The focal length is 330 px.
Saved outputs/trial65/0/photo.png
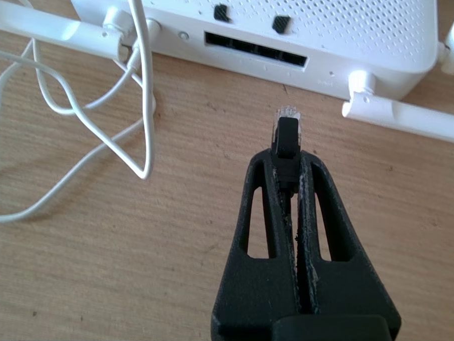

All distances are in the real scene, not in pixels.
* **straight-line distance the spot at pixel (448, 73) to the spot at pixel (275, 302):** 7.3 inches
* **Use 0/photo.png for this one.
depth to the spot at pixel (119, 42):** 6.6 inches
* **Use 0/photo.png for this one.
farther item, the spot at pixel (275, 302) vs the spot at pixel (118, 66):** The spot at pixel (118, 66)
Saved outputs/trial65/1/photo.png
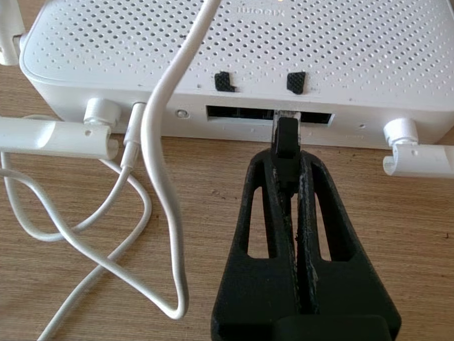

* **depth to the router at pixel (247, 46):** 5.7 inches
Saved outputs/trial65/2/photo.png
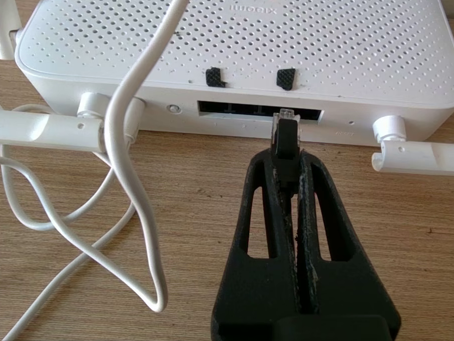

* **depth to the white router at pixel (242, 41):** 5.8 inches
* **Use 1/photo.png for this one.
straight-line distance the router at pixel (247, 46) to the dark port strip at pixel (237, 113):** 1.2 inches
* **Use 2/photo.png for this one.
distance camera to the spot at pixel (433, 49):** 5.7 inches
